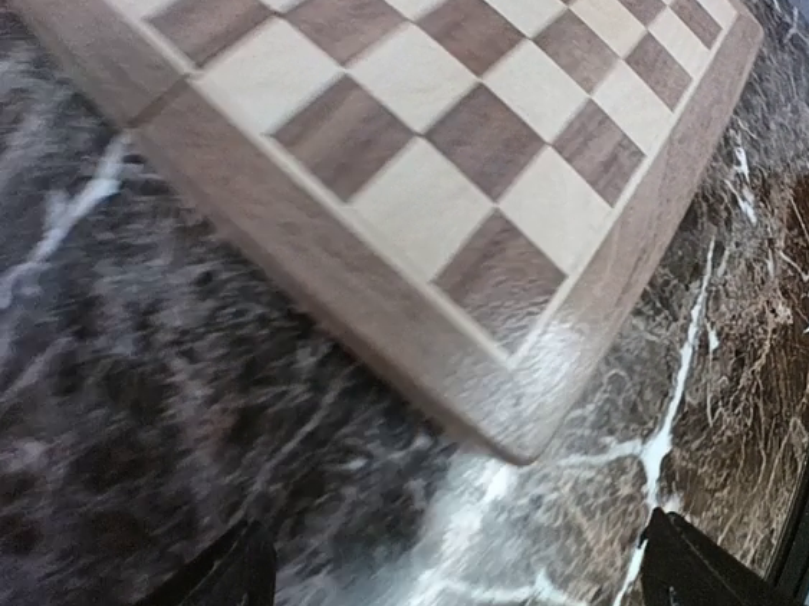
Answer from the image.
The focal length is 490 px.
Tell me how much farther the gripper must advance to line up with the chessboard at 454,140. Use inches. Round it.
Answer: 3
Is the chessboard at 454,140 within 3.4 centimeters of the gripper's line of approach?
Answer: No.
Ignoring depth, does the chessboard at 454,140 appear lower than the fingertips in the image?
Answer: No.
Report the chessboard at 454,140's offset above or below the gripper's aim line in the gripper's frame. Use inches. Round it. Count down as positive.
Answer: -3
